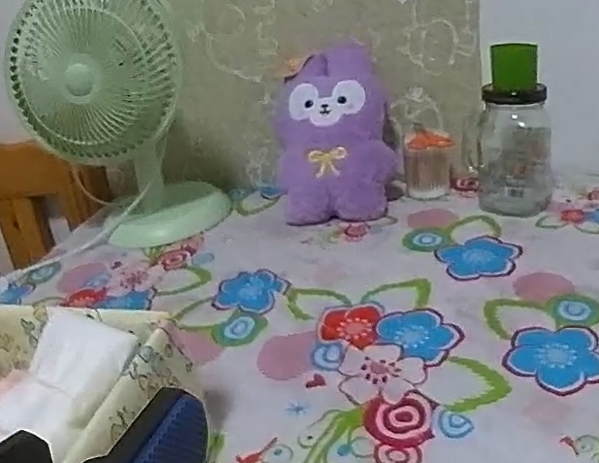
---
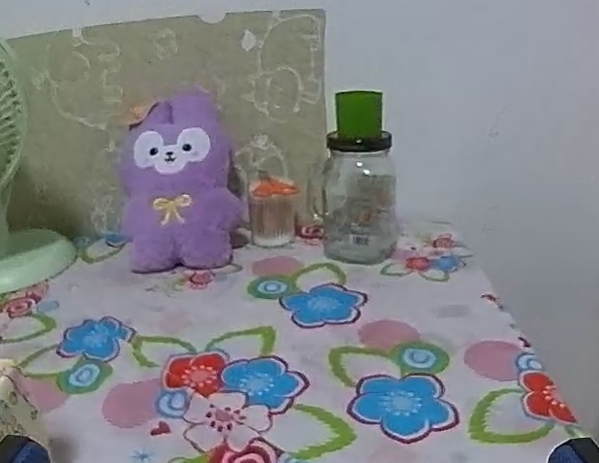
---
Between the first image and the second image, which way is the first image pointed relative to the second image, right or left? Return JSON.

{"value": "left"}

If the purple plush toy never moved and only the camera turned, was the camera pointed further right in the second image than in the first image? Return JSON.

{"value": "yes"}

